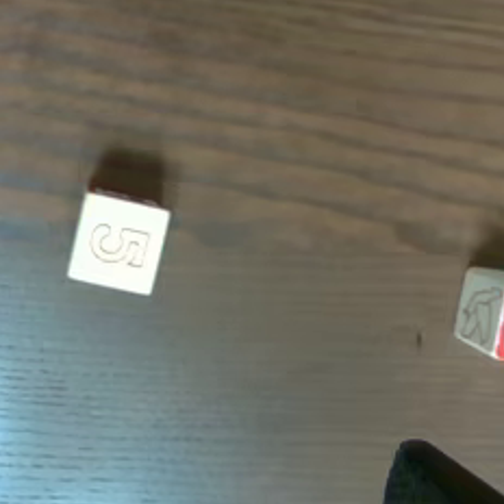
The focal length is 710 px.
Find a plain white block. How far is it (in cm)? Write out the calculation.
Pixel: (120, 233)
Opposite edges: (76, 232), (160, 253)
Apparent span = √((160 − 76)² + (253 − 232)²) = 87 px
Physical span ≈ 3.0 cm
Distance = focal length × physical span / apparent span = 710 × 3.0 / 87 = 24.5 cm
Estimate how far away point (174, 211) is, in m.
0.273
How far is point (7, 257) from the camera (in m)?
0.269
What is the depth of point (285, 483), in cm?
29.2
